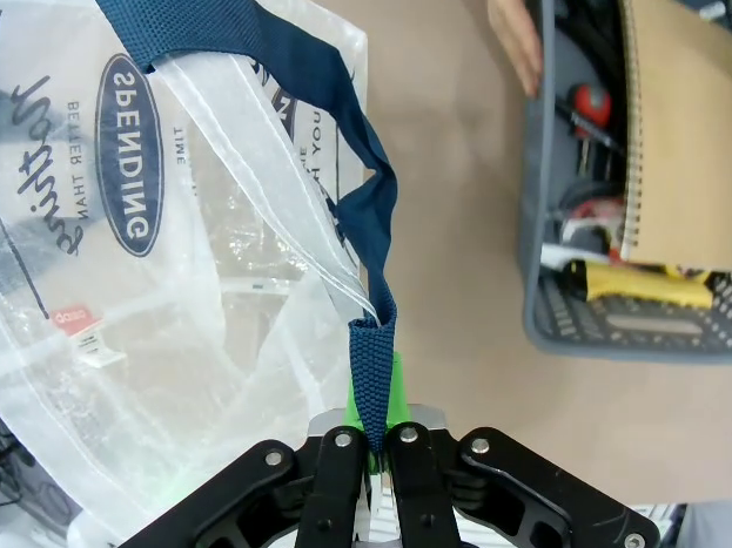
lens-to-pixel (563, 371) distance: 36 cm
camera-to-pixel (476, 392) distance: 38 cm
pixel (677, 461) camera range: 35 cm
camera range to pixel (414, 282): 36 cm
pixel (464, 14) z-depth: 31 cm
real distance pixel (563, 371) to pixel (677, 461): 21 cm
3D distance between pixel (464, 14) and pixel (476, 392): 34 cm
